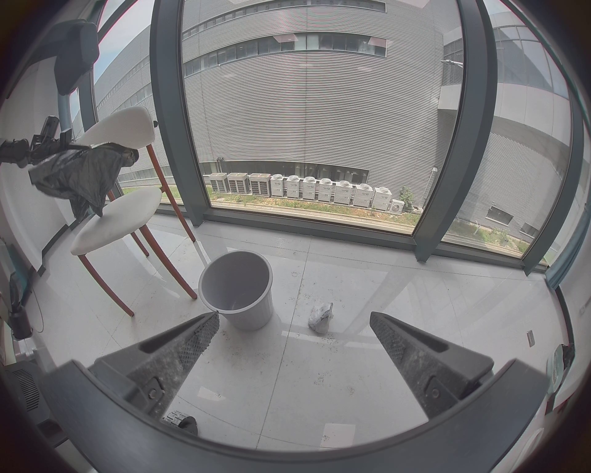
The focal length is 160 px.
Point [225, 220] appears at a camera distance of 1.035m.
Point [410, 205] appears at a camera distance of 0.766m.
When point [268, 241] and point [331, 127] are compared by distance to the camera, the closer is point [331, 127].
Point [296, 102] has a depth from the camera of 0.593m.
